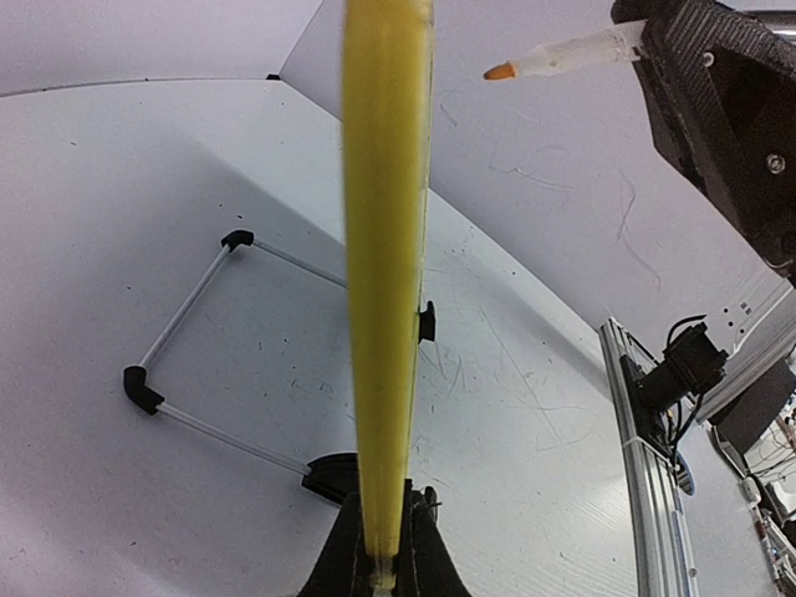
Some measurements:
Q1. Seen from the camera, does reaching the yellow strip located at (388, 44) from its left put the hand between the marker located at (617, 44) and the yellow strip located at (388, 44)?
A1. no

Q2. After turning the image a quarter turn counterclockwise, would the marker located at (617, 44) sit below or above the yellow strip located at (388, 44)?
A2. above

